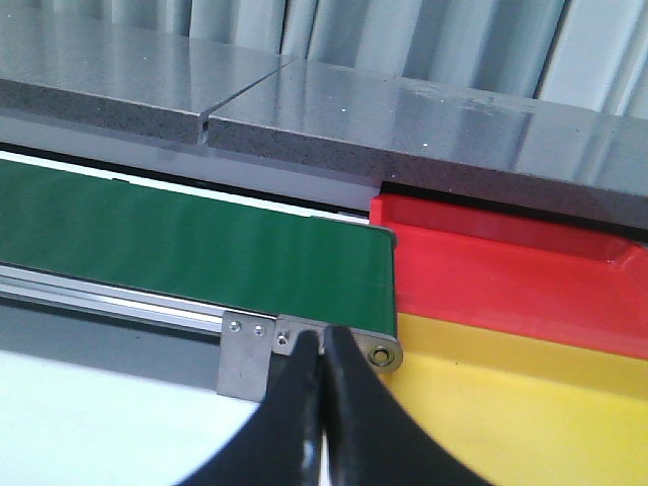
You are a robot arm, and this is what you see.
How far do I shift left or right to line up with the long matte green belt at pixel (73, 225)? Round it. -> 19 centimeters left.
From the wrist camera view, how far is the yellow plastic tray at pixel (530, 410) from the fingertips? Round it. -> Approx. 31 centimeters.
Still short of the long matte green belt at pixel (73, 225) after the jaws advance 10 centimeters straight ahead? -> Yes.
